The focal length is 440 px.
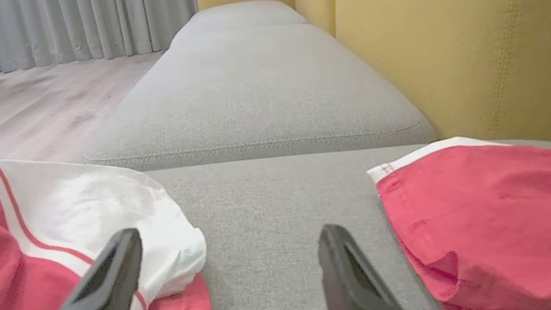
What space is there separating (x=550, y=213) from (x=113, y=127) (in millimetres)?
610

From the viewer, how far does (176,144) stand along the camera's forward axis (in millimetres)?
634

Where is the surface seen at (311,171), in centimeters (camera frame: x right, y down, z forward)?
(3.4, 1.6, 42.8)

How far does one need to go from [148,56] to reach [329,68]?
298.4cm

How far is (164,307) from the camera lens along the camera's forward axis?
0.726 ft

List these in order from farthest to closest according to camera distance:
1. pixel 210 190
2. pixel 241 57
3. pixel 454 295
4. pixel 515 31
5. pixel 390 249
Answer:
1. pixel 241 57
2. pixel 515 31
3. pixel 210 190
4. pixel 390 249
5. pixel 454 295

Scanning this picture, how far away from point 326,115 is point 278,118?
7.0 cm

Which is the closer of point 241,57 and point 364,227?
point 364,227

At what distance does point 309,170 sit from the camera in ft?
1.406

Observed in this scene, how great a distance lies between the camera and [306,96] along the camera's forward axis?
0.723m

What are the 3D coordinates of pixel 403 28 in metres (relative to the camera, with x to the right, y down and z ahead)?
(0.231, -0.228, 0.865)

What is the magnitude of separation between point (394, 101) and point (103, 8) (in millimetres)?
3440

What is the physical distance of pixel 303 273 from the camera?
0.274 m

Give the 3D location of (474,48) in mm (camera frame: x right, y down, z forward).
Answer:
(256, -136, 617)

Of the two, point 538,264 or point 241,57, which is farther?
point 241,57

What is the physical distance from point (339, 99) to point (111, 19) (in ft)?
11.108

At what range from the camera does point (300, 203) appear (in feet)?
1.182

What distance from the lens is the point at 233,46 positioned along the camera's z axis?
45.75 inches

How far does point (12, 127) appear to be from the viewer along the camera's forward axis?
2020 mm

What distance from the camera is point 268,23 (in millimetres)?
1653

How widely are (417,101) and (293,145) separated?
0.895 feet

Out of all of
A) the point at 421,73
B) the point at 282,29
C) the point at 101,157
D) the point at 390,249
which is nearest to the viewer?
the point at 390,249
